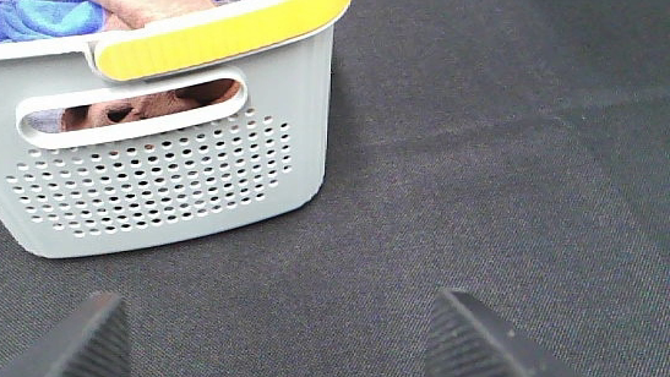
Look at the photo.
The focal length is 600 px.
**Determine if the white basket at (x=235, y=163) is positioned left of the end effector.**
Yes

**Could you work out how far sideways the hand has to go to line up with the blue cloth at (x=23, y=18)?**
Left 7.6 inches

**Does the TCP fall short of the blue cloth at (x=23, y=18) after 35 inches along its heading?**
No

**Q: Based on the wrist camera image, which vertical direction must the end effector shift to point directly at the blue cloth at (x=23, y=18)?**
Up

